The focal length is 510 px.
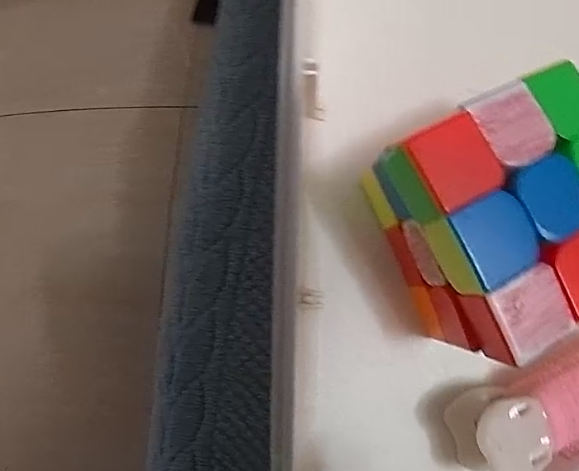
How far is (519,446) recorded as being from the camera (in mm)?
158

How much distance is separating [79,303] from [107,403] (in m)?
0.23

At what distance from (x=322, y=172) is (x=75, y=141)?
105.2cm

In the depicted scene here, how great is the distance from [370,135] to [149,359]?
3.039 ft

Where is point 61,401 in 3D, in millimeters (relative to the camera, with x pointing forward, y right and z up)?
(997, -511, -343)

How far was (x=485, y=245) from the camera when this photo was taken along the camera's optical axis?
0.13 m

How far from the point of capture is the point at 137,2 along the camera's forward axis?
1176mm

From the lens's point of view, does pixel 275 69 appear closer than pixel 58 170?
Yes

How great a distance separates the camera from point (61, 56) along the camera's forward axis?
3.751ft

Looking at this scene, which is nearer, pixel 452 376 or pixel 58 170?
pixel 452 376

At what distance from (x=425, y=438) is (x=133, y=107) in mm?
1087

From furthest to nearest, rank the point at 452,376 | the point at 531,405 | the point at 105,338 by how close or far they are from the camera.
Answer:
the point at 105,338 → the point at 452,376 → the point at 531,405

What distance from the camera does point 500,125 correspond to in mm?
134

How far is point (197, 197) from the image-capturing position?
0.20m

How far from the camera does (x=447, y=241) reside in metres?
0.14

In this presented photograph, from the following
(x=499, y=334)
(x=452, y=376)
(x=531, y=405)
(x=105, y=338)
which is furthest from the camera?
(x=105, y=338)

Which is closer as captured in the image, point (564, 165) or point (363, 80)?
point (564, 165)

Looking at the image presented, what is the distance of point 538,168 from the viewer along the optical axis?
133mm

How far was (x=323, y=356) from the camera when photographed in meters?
0.19

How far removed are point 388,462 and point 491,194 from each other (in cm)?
12.0

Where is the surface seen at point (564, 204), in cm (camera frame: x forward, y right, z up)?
(13.2, 7.9, 1.3)

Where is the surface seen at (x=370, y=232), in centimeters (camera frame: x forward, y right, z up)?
(19.8, 3.1, 0.2)

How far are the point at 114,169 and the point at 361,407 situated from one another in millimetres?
1015
